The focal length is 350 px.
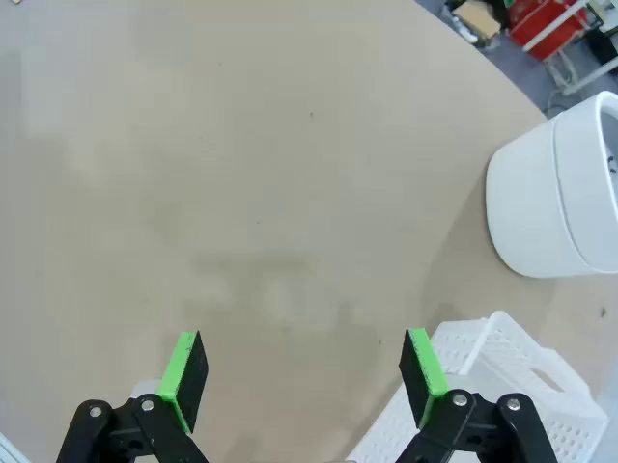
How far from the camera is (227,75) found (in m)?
0.26

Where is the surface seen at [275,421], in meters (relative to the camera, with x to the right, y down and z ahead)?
(-0.024, 0.134, 0.234)

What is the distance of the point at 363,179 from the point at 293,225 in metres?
0.07

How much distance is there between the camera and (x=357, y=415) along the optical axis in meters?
0.24

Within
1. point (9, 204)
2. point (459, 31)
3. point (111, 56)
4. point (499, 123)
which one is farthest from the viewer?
point (459, 31)

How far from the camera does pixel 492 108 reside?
1.017 feet

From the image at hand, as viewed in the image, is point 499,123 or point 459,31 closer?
point 499,123

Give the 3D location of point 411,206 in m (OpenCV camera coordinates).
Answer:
(0.083, -0.026, 0.275)

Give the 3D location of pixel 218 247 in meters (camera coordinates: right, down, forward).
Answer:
(-0.064, 0.006, 0.244)

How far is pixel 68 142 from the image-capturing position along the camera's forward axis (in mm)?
231

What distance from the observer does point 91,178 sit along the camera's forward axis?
232 millimetres

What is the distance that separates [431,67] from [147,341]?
1.136 feet

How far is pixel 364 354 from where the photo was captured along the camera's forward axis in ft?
0.83

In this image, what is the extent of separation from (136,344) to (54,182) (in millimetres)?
144

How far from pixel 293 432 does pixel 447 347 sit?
129 mm

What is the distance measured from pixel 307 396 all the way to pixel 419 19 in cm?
37.7

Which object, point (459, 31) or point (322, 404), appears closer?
point (322, 404)

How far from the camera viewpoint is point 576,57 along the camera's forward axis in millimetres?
1668

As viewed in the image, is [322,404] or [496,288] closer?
[322,404]

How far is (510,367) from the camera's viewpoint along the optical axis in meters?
0.25

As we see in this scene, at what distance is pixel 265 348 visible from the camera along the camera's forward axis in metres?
0.24

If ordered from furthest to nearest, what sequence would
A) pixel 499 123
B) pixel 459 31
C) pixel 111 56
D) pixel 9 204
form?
pixel 459 31
pixel 499 123
pixel 111 56
pixel 9 204

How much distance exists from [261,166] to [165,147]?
0.08 meters
